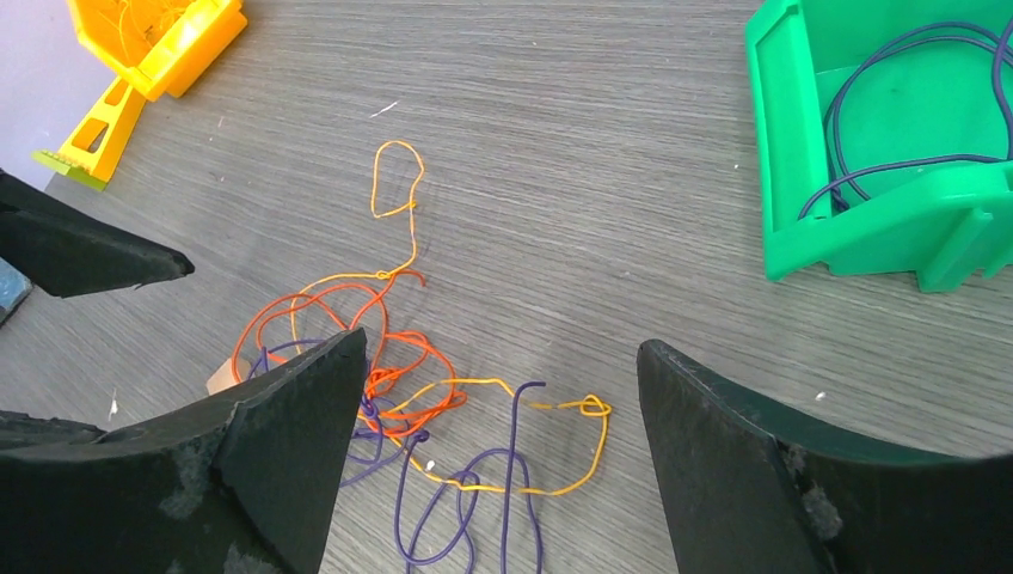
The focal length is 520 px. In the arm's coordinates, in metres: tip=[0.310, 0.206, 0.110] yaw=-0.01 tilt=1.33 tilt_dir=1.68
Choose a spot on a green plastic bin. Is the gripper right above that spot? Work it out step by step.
Green plastic bin: at (929, 227)
Where the gripper would land: (591, 407)
Error right in the picture: about 0.119 m
Error up in the picture: about 0.031 m
Picture right, in the arm's axes = (cos(yaw), sin(yaw)) = (cos(-0.01), sin(-0.01)) = (1.000, -0.010)
Picture up, in the arm's axes = (-sin(yaw), cos(yaw)) = (0.010, 1.000)
Move = error right * picture right + error up * picture up = 0.119 * (1.000, -0.010) + 0.031 * (0.010, 1.000) = (0.119, 0.030) m
Target = tip + move = (0.310, 0.206) + (0.119, 0.030) = (0.429, 0.236) m
Length of the move = sqrt(0.119^2 + 0.030^2) = 0.123 m
Lined up (within 0.02 m)? 0.123 >= 0.02, so no
